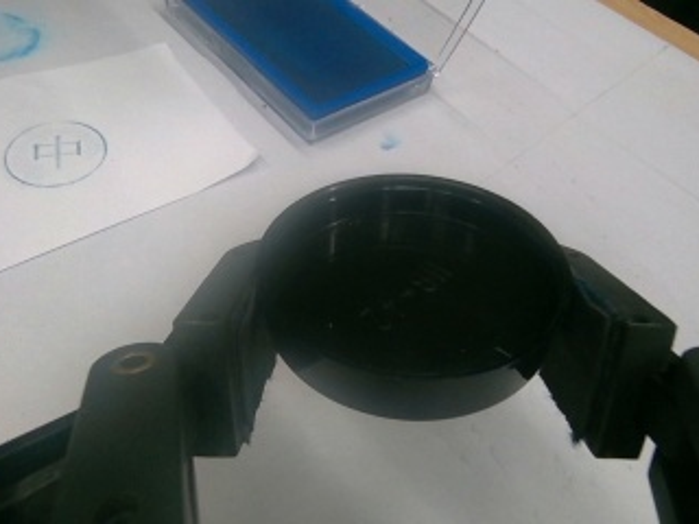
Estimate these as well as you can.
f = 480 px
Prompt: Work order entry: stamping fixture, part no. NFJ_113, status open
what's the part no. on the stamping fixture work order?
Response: The part number is NFJ_113.

Prompt: Which one is closer to the lens, the point at (507, 230) or the point at (545, 167), in this image?
Response: point at (507, 230)

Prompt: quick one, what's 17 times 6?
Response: 17 times 6 is 102.

Prompt: How far is the point at (424, 492) beyond the round black cap seen at (413, 271) as seen from the camera? [cm] Number only.
Response: 6.0

Prompt: what is distance between the round black cap seen at (413, 271) and the point at (424, 492)
[cm] Number only.
Response: 9.4

Prompt: From this vantage point, how far off is the point at (634, 387)? [cm] Number only.
Response: 6.4

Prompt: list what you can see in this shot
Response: A black gripper, a round black object, a blue pad in a clear case, a sheet of paper with a circled mark, and a white work surface.

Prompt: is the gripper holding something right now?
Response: Yes, there's a round black object between its jaws.

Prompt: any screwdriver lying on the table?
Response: No, none visible.

